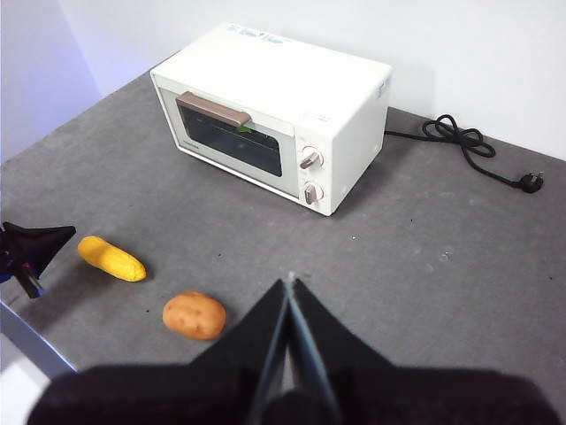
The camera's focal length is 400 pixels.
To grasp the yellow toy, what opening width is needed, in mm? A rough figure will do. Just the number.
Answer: 42
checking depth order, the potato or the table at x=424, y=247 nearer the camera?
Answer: potato
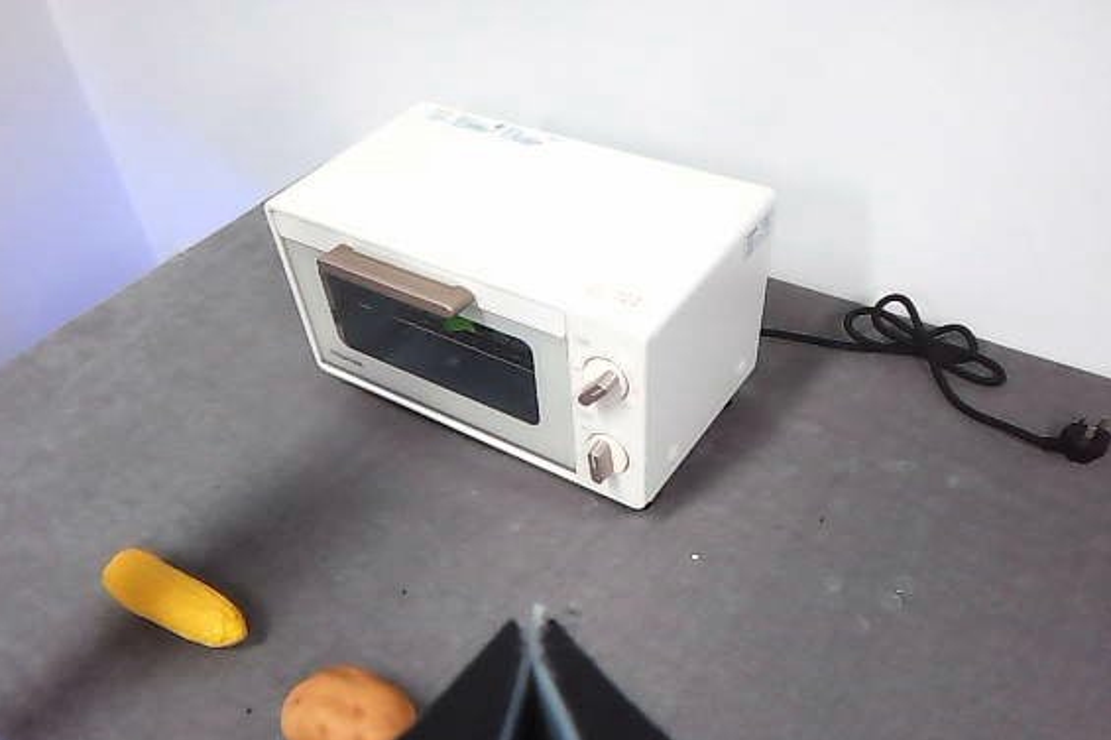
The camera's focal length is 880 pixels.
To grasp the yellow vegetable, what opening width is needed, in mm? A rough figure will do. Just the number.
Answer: 42
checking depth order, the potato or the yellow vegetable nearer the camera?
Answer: potato
